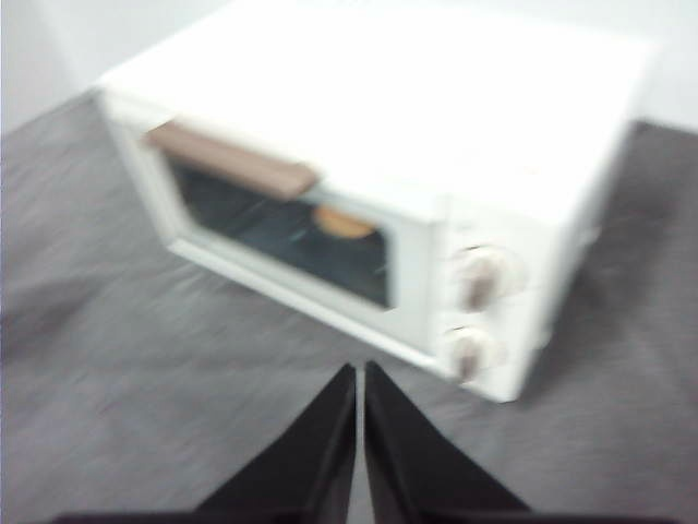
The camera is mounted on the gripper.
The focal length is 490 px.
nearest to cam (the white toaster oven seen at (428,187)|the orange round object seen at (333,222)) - The white toaster oven
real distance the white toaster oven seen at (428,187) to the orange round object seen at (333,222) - 14.6cm
